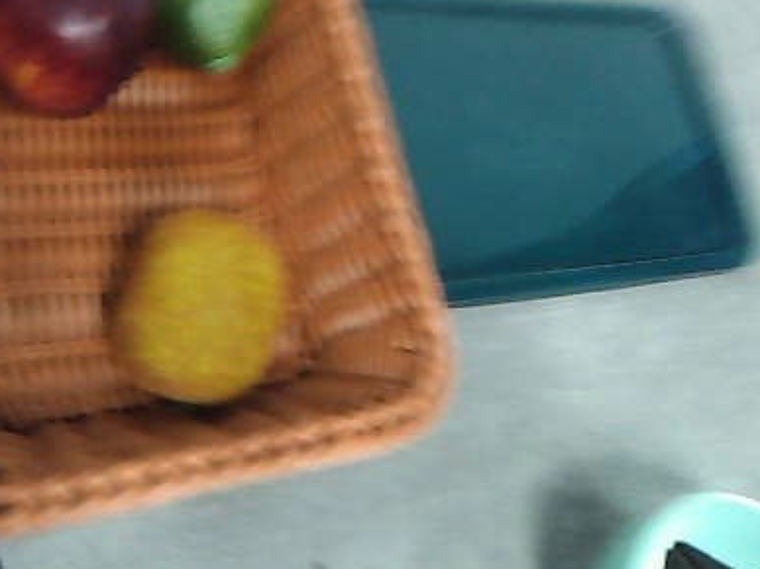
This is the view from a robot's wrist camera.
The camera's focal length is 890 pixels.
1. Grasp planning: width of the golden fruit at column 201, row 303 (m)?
approximately 0.061 m
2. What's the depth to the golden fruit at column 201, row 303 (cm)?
approximately 29.9 cm
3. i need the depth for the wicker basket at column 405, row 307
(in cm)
approximately 32.9 cm
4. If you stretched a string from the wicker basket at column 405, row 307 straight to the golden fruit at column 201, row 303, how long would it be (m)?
approximately 0.077 m
